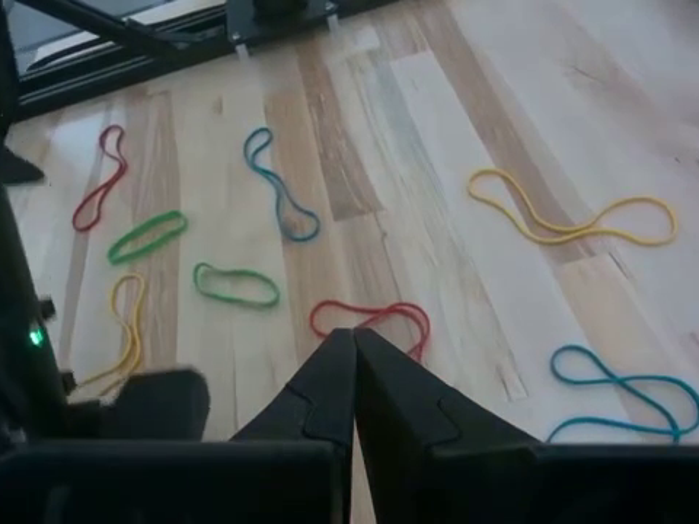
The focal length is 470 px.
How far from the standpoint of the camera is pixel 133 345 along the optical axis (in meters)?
0.341

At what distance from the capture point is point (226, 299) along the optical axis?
1.150ft

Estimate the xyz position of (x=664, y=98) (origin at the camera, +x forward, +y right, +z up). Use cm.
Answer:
(38.7, 24.3, 12.7)

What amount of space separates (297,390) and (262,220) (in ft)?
1.072

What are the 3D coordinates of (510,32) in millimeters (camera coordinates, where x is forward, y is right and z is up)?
(468, 153, 221)

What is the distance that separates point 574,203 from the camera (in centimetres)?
34.7

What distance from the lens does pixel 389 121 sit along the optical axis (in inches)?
16.88

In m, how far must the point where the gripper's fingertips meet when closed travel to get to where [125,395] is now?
0.157

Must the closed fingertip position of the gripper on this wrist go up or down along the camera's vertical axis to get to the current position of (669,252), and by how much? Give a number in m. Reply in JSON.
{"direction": "up", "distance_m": 0.025}

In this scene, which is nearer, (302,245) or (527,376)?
(527,376)

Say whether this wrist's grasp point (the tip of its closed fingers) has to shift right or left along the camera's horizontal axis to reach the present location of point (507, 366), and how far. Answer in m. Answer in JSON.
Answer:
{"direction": "right", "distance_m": 0.093}

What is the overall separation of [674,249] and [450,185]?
0.491 feet

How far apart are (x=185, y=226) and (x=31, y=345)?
8.30 inches

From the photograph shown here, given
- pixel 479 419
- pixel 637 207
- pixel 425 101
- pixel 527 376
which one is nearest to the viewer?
pixel 479 419

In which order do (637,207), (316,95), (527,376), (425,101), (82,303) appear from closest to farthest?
(527,376) → (637,207) → (82,303) → (425,101) → (316,95)

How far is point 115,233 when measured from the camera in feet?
1.345

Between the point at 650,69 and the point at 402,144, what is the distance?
0.682 feet

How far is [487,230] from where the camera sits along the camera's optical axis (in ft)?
1.138

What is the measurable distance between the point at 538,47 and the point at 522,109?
86 mm

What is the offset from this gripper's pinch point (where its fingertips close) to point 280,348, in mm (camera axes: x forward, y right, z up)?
(211, -48, -40)

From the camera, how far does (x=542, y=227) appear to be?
34.1 centimetres

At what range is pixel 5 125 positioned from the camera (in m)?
0.197

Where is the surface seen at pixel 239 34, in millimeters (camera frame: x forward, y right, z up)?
(516, -123, 253)

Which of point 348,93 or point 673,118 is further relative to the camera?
point 348,93

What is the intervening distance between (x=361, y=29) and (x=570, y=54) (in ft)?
0.692

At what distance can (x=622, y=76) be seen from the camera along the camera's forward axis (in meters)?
0.408

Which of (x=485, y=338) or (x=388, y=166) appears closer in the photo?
(x=485, y=338)
